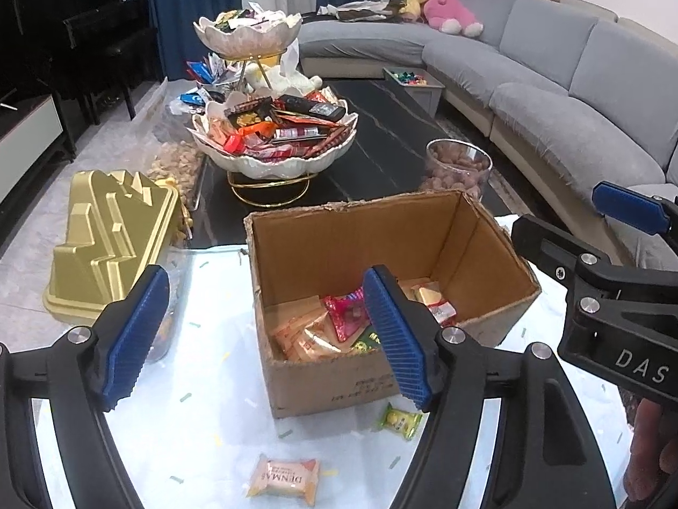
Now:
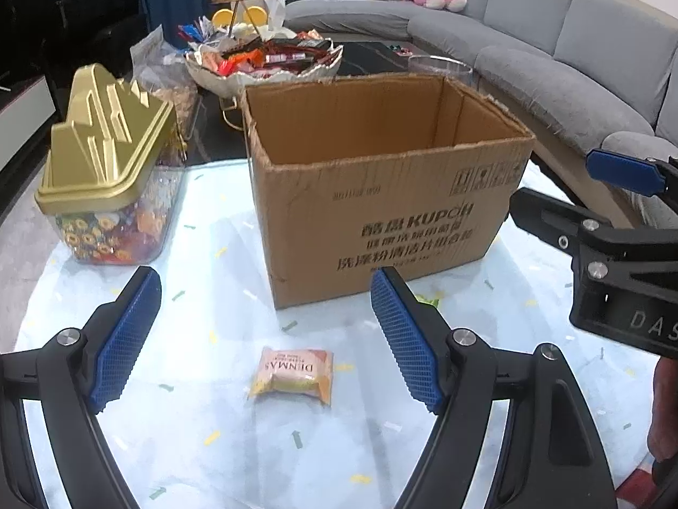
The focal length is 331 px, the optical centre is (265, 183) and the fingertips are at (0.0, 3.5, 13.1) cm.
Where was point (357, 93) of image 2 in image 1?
[368, 218]
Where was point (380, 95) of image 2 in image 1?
[393, 218]
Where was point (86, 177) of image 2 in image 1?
[92, 297]
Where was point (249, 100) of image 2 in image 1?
[254, 227]
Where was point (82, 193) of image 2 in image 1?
[89, 310]
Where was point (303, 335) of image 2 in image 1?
[297, 443]
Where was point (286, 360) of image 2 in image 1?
[280, 472]
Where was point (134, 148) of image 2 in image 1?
[139, 262]
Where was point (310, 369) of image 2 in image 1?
[299, 480]
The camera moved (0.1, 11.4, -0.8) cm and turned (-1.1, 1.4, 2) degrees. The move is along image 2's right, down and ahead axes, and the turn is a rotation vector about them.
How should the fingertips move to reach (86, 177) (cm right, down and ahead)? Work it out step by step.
Same point in image 1: (92, 297)
Lens distortion: too large to triangulate
Estimated depth ≈ 27.5 cm
Right of the camera ≈ -16.6 cm
Down from the camera ≈ -0.6 cm
From the fingertips = (right, down, depth) − fingertips = (-16.6, -0.6, 27.5) − (0.0, 3.5, 13.1) = (-16.6, -4.1, 14.4) cm
Would the fingertips close on that exact spot? no
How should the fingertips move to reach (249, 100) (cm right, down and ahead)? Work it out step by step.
Same point in image 1: (254, 227)
Lens distortion: small
Without the rotation = (254, 227) rotated by (1.1, -1.4, -2) degrees = (247, 221)
Shift in y = 221 − 100 = 121 px
Pixels from centre = 221 − 183 = 38 px
Depth = (focal length × move down − pixels from centre × move ahead) / shift = (331 × 11.4 − 38 × (-0.8)) / 121 = (3773.4 − (-30.4)) / 121 = 3803.8 / 121 = 31.4 cm
Right of the camera ≈ -1.6 cm
Down from the camera ≈ -8.1 cm
From the fingertips = (right, down, depth) − fingertips = (-1.6, -8.1, 31.4) − (0.0, 3.5, 13.1) = (-1.6, -11.6, 18.3) cm
Would the fingertips close on that exact spot? no
